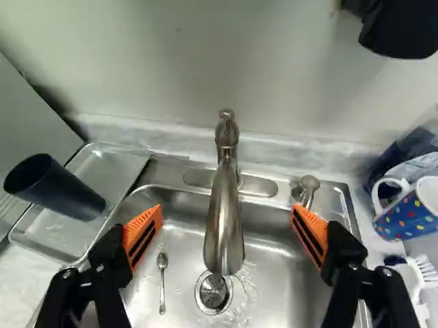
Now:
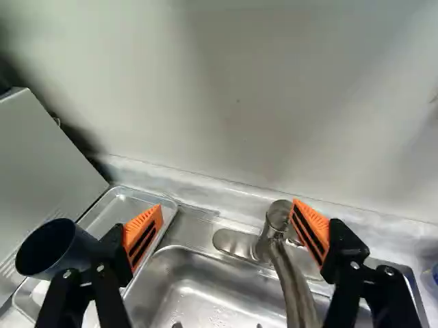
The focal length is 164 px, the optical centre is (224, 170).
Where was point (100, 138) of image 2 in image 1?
[67, 95]
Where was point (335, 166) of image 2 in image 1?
[272, 93]
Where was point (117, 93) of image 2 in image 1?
[73, 40]
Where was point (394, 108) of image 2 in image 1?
[303, 25]
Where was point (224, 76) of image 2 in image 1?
[161, 8]
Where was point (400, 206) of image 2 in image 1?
[332, 129]
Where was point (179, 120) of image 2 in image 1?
[134, 62]
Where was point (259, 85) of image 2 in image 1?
[192, 14]
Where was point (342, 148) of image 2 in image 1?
[273, 73]
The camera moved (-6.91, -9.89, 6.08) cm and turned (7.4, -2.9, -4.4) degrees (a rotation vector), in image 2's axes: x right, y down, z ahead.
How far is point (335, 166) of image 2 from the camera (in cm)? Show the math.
In image 1: (272, 93)
Lens distortion: small
Corrected for the turn = (272, 93) rotated by (-7.4, 2.9, 4.4) degrees = (283, 120)
Parallax in x = 283 - 335 = -52 px
Pixels from centre = 283 - 224 = 59 px
Depth = (focal length * move right - pixels from centre * move ahead) / parallax = (164 * (-6.91) - 59 * 6.08) / (-52) = (-1133.24 - 358.72) / (-52) = -1491.96 / (-52) = 28.7 cm
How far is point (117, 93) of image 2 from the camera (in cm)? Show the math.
In image 1: (73, 40)
Lens distortion: too large to triangulate
Depth by eye ~ 31.9 cm
